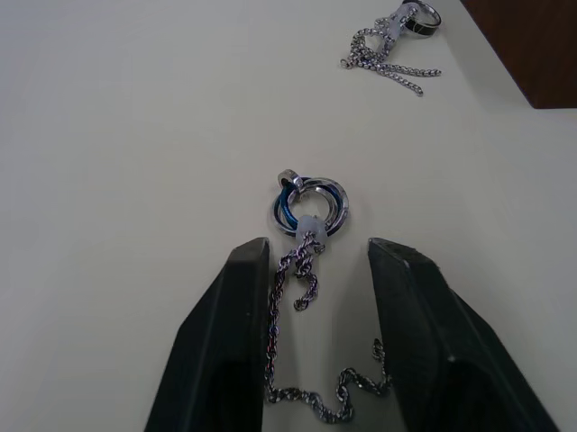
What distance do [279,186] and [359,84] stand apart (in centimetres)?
6.5

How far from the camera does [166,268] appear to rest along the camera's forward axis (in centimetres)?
9.8

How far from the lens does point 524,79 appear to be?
0.15 metres

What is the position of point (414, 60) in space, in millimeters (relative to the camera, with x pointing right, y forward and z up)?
(56, 158, 68)

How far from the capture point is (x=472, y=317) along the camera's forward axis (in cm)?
6.5

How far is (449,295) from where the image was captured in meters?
0.07

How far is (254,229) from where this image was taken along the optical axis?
0.11 meters

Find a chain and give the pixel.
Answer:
(311,208)

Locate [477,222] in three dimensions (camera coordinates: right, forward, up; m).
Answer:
(0.056, 0.105, -0.003)

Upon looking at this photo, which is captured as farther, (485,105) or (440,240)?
(485,105)

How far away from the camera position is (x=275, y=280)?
0.316 ft

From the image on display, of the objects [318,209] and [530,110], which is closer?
[318,209]

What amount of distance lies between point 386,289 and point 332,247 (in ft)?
0.07

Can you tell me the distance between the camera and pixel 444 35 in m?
0.17

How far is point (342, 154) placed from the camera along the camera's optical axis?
123mm

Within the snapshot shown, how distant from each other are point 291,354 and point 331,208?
0.146 ft

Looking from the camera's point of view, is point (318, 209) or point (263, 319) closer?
point (263, 319)

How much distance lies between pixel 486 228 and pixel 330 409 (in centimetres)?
6.8
